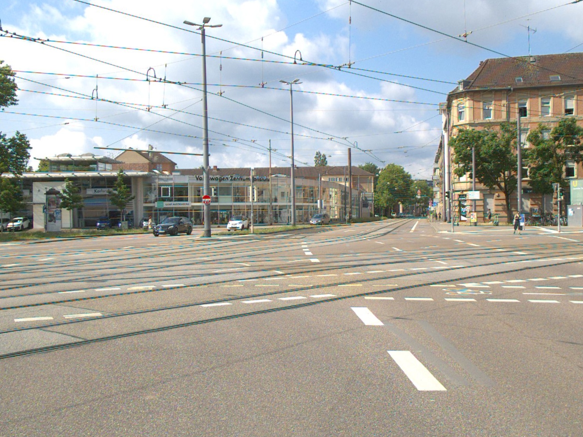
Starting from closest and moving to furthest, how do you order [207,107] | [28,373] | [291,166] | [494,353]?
[28,373], [494,353], [207,107], [291,166]

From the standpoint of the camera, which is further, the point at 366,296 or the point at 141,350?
the point at 366,296

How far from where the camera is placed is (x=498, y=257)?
19.6 m

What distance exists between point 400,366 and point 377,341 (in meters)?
1.04

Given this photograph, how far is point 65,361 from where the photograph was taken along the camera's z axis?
641cm

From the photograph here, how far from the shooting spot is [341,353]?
6.85 metres

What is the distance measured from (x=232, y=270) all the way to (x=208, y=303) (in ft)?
20.7

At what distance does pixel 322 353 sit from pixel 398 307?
3.29 meters

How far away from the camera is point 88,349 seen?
6.96m

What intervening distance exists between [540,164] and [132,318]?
6875 cm

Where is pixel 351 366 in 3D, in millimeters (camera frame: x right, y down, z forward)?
(595, 1393, 6257)

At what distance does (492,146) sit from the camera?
65.6 metres

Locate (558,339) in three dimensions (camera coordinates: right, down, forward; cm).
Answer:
(318, 137, 764)

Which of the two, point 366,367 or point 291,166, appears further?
point 291,166

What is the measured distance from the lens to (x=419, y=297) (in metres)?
11.0

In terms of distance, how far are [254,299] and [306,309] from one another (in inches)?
53.9

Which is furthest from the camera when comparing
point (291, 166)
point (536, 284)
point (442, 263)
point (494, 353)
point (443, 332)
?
point (291, 166)

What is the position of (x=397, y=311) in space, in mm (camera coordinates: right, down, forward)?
(1589, 1323, 9531)

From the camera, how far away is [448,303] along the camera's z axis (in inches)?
407

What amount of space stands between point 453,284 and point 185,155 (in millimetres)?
31960

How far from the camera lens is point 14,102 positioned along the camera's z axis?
2584 inches

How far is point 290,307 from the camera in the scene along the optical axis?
987 cm

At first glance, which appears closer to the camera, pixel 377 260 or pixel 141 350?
pixel 141 350
